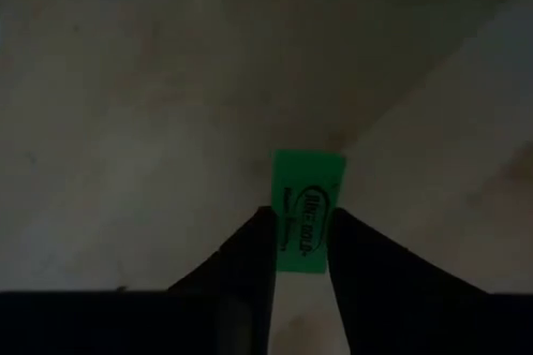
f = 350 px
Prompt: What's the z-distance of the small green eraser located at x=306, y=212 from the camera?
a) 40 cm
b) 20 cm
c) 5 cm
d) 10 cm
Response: d)

